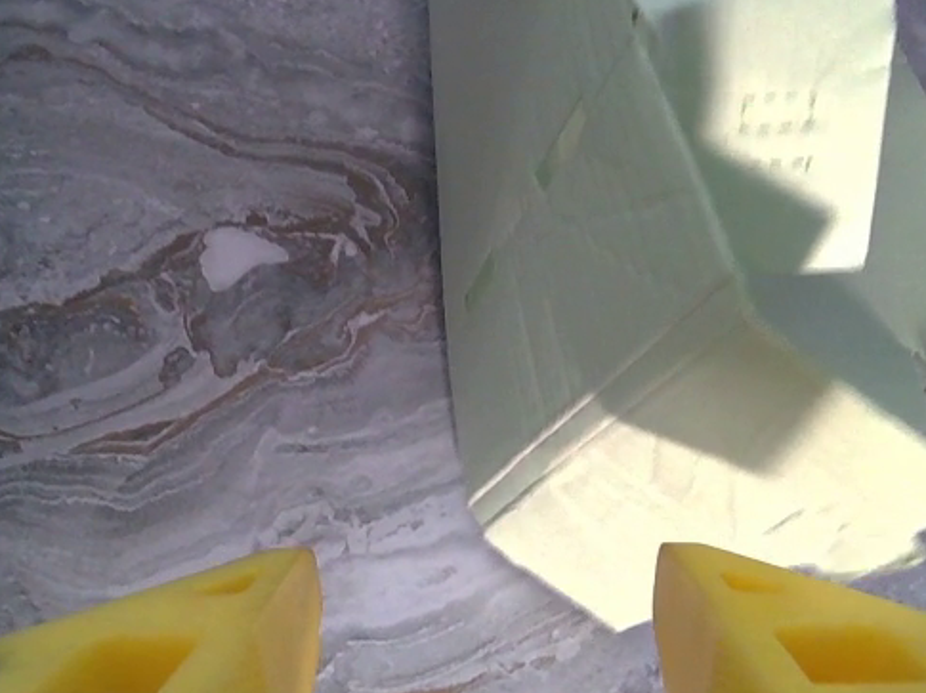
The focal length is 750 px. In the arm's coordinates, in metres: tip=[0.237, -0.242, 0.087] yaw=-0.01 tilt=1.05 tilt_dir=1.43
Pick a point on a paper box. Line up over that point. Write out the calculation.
Paper box: pixel (695, 306)
Going straight down, the gripper lands at: (407, 673)
Gap right in the image ≈ 0.023 m
Gap up in the image ≈ 0.029 m
Image right, in the arm's axes = (cos(yaw), sin(yaw)) = (cos(-0.01), sin(-0.01)) = (1.000, -0.010)
Image up, in the arm's axes = (-sin(yaw), cos(yaw)) = (0.010, 1.000)
Move = gap right · image right + gap up · image up = 0.023 · (1.000, -0.010) + 0.029 · (0.010, 1.000) = (0.023, 0.029) m
New position = tip + move = (0.237, -0.242) + (0.023, 0.029) = (0.260, -0.213) m
Distance to move = √(0.023² + 0.029²) = 0.037 m
Already lined up (within 0.02 m)? 0.037 ≥ 0.02, so no
